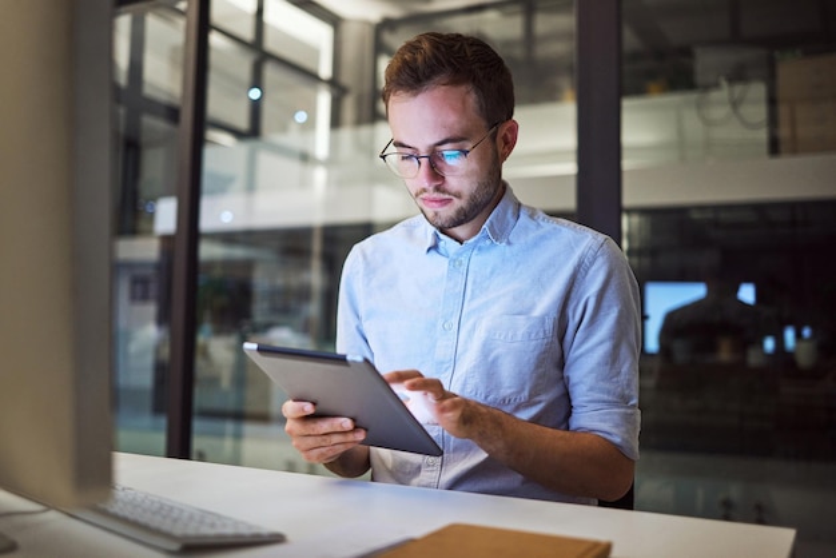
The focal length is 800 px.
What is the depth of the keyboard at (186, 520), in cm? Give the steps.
Edge pixels: (67, 511), (284, 540)
True size ≈ 21.1 cm
Size in pixels = √((284 - 67)² + (540 - 511)²) = 219 px
Depth = focal length · true size / size in pixels = 800 · 21.1 / 219 = 77.1 cm
